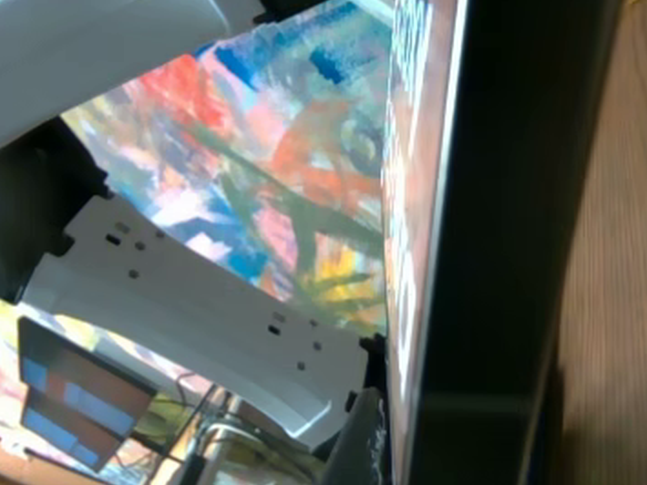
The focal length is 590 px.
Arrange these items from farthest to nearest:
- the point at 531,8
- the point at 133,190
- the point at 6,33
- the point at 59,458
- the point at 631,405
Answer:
the point at 59,458
the point at 133,190
the point at 631,405
the point at 6,33
the point at 531,8

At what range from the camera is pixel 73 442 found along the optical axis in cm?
235.0

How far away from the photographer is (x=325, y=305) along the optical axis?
4.742ft

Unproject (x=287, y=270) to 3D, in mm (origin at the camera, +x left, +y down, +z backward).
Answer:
(79, 63, -1389)

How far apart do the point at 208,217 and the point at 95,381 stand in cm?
70.1

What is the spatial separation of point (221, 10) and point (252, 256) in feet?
3.86

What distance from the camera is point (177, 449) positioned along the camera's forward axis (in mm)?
1882

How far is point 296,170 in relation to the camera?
44.42 inches

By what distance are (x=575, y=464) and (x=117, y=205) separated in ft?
1.15

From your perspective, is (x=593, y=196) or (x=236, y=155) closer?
(x=593, y=196)

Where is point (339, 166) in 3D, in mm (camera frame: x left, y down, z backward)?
(-33, -139, -1083)

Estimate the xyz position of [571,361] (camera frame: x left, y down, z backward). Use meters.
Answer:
(-0.202, 0.097, -0.466)

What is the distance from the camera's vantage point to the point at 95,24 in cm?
24.1

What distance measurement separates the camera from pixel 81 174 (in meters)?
0.35

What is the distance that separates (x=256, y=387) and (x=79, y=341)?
1430 mm

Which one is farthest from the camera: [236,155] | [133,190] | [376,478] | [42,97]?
[133,190]

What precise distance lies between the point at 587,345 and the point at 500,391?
456 mm

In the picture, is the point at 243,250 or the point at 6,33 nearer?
the point at 6,33

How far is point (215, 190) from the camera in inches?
49.12

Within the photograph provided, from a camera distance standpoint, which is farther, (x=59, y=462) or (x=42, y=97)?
(x=59, y=462)

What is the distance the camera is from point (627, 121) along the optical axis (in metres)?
0.56

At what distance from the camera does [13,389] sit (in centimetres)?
260.4

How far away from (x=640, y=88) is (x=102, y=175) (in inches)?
20.24
